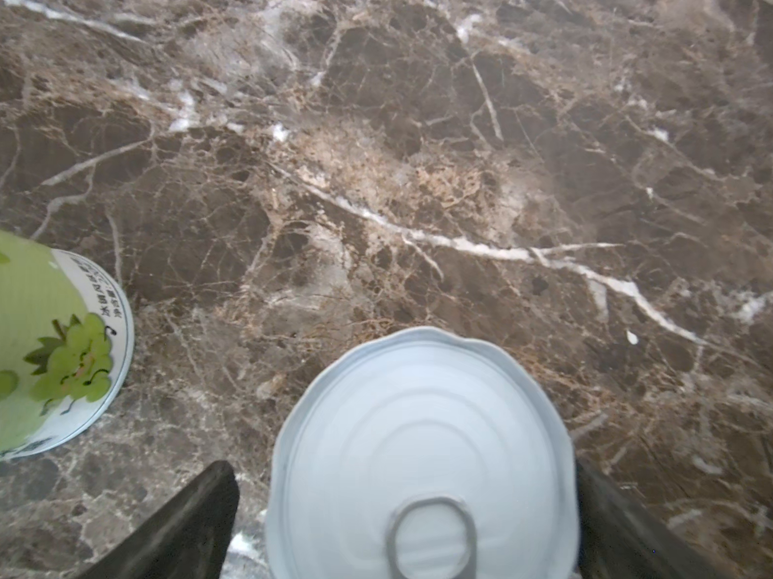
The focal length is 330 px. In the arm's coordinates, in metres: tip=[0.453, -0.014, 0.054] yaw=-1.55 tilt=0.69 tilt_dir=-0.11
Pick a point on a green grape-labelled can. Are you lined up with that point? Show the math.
Green grape-labelled can: at (31, 311)
Where the gripper would land, going straight down: (395, 485)
Offset right in the image ≈ -0.103 m
Offset up in the image ≈ 0.045 m
Image right, in the arm's axes = (cos(yaw), sin(yaw)) = (cos(-1.55), sin(-1.55)) = (0.021, -1.000)
Image up, in the arm's axes = (-sin(yaw), cos(yaw)) = (1.000, 0.021)
Move = offset right · image right + offset up · image up = -0.103 · (0.021, -1.000) + 0.045 · (1.000, 0.021) = (0.043, 0.104) m
Target = tip + move = (0.453, -0.014) + (0.043, 0.104) = (0.496, 0.090) m
Distance to move = √(0.043² + 0.104²) = 0.113 m
Lined up (within 0.02 m)? 0.113 ≥ 0.02, so no
